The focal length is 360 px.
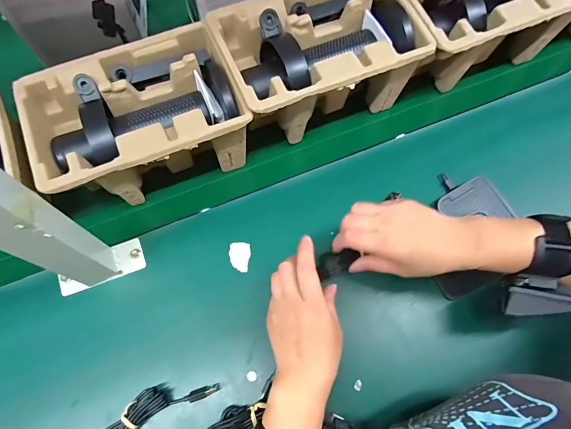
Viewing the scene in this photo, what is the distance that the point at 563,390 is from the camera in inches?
10.02

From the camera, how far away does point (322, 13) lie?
479mm

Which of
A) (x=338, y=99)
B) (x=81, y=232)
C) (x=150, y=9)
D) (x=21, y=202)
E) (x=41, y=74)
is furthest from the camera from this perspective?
(x=150, y=9)

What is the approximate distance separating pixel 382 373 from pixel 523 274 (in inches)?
6.69

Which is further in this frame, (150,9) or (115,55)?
(150,9)

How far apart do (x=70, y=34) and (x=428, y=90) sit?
499 millimetres

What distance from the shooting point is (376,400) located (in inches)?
14.51

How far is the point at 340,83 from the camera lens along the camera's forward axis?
40.6 centimetres

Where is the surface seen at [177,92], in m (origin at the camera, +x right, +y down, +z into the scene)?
(-0.128, -0.140, 0.433)

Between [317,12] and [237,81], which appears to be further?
[317,12]

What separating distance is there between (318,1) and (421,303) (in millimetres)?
386

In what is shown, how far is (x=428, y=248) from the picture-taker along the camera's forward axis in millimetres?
343

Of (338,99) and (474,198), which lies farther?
(338,99)

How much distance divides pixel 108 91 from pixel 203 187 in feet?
0.523

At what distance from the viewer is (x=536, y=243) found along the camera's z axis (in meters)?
0.329

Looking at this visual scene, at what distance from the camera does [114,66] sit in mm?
412

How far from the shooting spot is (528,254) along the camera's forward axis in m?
0.328

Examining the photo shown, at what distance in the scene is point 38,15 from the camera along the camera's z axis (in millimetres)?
468

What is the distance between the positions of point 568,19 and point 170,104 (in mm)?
512

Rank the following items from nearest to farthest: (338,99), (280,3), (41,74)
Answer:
(41,74) < (280,3) < (338,99)

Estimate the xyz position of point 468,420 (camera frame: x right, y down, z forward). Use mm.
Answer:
(134, 152, 254)

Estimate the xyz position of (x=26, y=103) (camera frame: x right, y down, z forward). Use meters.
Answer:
(-0.279, -0.116, 0.389)
